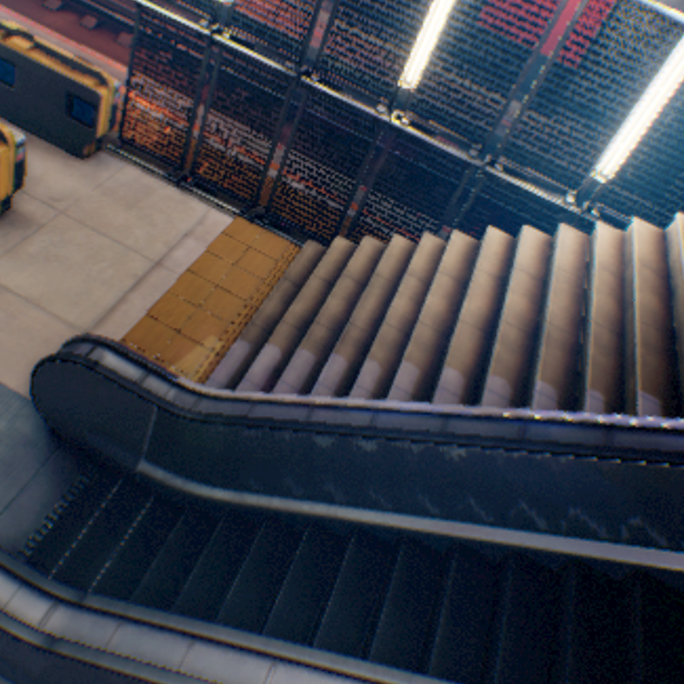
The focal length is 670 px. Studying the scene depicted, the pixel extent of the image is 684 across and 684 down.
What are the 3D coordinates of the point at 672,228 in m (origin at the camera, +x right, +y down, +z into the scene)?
(3.76, -1.35, 7.76)

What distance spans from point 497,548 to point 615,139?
4867 millimetres

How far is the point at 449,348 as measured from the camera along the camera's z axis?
6.91 meters

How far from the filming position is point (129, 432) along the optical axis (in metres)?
6.34

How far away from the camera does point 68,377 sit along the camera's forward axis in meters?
6.14

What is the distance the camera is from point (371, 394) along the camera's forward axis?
6.87 metres

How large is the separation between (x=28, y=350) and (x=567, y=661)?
5806 millimetres

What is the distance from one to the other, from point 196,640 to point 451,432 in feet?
6.98

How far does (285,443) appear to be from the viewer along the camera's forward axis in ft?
18.5

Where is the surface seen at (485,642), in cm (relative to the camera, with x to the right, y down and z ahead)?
(99, 206, 521)

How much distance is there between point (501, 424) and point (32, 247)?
6.19m

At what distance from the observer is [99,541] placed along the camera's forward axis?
20.8 feet

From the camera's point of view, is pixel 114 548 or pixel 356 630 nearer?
pixel 356 630

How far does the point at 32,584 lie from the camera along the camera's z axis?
4.79m

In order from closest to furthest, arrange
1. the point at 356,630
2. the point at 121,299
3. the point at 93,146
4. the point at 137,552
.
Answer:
the point at 356,630 < the point at 137,552 < the point at 121,299 < the point at 93,146

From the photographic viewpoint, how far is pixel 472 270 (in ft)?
27.0

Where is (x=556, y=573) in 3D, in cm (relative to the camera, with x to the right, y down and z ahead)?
(159, 167, 546)

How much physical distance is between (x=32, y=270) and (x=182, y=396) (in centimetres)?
329

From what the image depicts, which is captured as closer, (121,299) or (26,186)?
(121,299)

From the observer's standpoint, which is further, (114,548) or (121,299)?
(121,299)

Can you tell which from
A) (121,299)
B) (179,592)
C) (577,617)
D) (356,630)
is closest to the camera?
(577,617)

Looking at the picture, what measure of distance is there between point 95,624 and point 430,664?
2234mm

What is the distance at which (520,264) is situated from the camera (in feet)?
25.8
